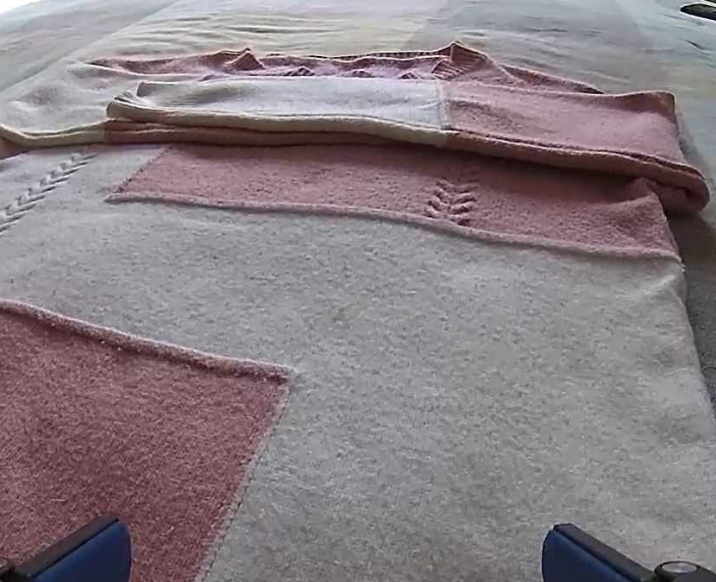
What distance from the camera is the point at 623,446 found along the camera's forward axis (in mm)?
184

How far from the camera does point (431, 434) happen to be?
18.9cm

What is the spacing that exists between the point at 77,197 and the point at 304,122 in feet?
0.43

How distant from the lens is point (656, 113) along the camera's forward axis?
40.0 cm

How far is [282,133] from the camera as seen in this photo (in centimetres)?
36.3

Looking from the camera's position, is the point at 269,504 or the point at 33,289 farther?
the point at 33,289

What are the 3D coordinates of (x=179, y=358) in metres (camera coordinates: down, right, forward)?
(0.023, -0.062, 0.217)

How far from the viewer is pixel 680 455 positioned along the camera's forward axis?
6.99 inches

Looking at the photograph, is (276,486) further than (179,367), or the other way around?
(179,367)

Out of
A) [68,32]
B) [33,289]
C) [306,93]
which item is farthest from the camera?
[68,32]

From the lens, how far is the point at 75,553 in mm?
98

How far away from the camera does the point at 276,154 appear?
1.160ft

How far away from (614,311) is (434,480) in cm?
11.1

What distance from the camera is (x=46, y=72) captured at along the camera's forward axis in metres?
0.55

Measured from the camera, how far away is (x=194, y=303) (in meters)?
0.24

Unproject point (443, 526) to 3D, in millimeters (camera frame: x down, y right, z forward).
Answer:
(62, 23, 163)

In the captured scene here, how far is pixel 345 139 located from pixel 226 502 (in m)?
0.24

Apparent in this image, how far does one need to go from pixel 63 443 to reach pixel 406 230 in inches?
6.53

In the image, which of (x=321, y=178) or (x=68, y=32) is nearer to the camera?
(x=321, y=178)

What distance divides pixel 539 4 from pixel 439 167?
558 millimetres

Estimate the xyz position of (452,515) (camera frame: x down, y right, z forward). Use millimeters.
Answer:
(60, 26, 166)

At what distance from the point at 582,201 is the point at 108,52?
19.35 inches

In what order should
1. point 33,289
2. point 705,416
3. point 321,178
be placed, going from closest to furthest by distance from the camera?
1. point 705,416
2. point 33,289
3. point 321,178
